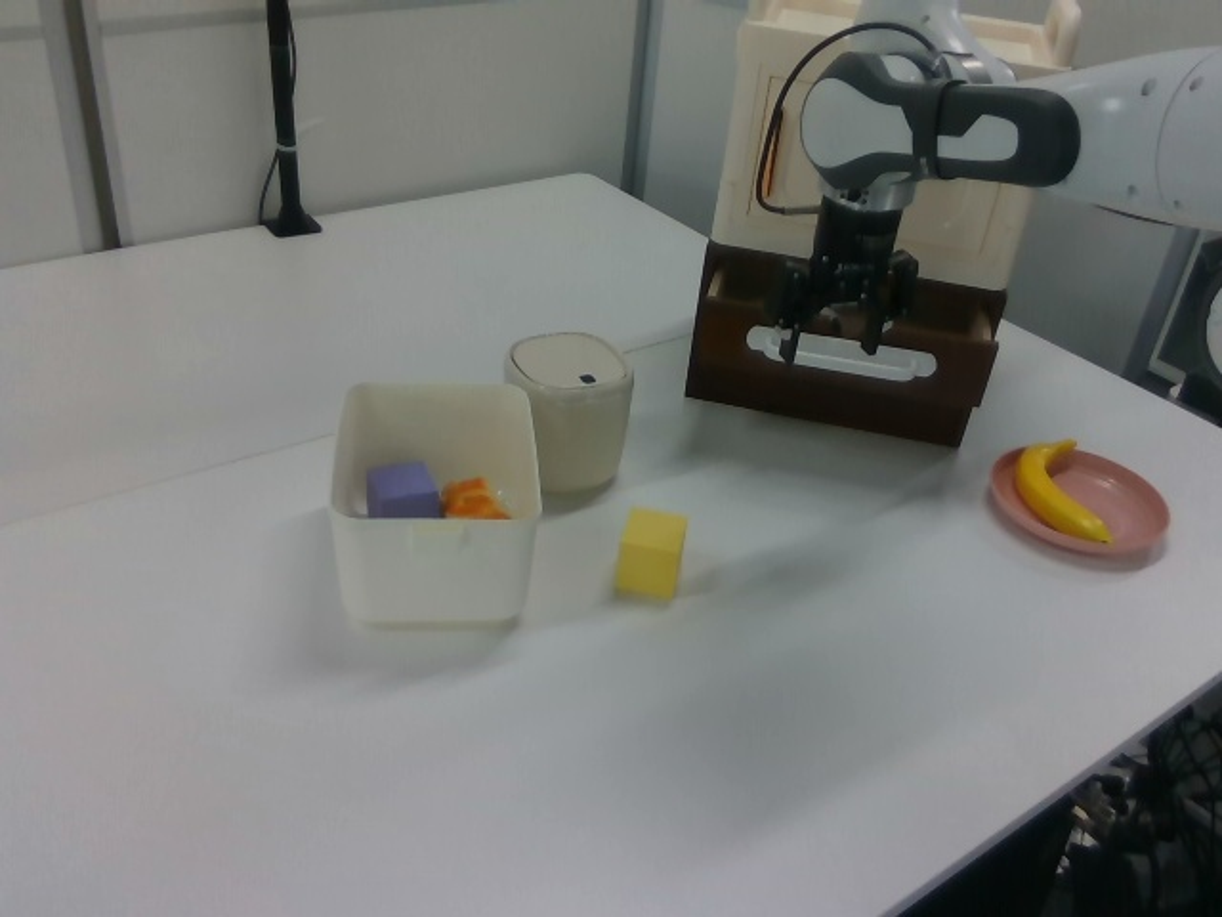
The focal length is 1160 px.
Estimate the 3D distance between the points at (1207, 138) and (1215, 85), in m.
0.032
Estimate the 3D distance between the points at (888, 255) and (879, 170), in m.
0.205
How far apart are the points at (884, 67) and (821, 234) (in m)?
0.220
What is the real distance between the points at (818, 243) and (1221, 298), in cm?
49.1
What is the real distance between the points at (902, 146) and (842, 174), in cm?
7.1
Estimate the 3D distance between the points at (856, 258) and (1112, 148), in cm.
35.1
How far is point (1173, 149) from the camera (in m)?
0.688
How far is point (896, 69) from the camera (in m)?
0.870
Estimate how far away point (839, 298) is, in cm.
110.9
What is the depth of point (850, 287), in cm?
110.4
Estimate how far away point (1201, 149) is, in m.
0.671
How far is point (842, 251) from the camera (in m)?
1.059
